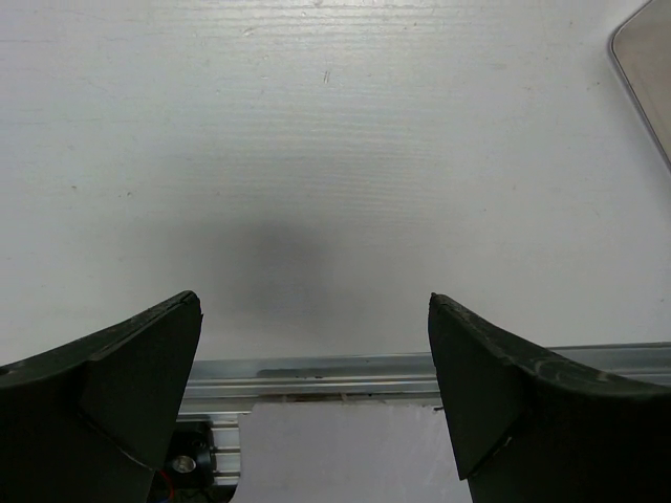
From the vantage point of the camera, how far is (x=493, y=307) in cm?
31.5

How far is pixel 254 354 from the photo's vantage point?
1.048ft

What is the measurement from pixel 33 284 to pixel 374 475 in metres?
0.324

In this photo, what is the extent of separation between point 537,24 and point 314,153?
0.491ft

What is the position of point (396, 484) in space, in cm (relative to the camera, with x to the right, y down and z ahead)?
(6.6, 21.7, 38.7)

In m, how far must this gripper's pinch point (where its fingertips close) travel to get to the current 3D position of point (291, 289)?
0.149

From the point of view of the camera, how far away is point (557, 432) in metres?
0.064

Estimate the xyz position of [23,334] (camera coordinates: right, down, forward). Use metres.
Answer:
(-0.223, 0.058, 0.299)

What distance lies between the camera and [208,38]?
0.750 feet

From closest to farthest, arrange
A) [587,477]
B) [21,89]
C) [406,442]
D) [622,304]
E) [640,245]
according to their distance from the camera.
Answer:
1. [587,477]
2. [21,89]
3. [640,245]
4. [622,304]
5. [406,442]

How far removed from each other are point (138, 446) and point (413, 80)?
0.757 ft

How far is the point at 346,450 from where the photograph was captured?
364 millimetres

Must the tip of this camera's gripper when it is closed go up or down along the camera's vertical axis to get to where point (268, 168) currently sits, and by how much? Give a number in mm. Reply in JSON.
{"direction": "up", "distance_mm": 72}

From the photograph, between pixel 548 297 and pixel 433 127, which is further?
pixel 548 297

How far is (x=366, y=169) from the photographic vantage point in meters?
0.265

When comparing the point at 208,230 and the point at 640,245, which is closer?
the point at 208,230

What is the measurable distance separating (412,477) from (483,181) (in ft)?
0.923

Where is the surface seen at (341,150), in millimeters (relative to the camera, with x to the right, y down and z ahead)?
(9, -66, 259)

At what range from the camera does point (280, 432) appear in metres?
0.351

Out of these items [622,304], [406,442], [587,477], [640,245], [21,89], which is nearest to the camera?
[587,477]

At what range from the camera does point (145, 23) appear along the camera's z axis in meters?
0.223

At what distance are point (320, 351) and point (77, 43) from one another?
0.831ft

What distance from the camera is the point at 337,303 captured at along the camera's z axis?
30.4cm

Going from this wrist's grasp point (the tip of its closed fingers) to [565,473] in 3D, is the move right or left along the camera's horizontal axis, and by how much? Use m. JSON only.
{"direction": "right", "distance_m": 0.044}

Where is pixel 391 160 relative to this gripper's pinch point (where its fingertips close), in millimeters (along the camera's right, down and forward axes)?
(46, -77, 114)

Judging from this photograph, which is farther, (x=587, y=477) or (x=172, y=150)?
(x=172, y=150)

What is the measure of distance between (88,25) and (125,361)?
213 mm
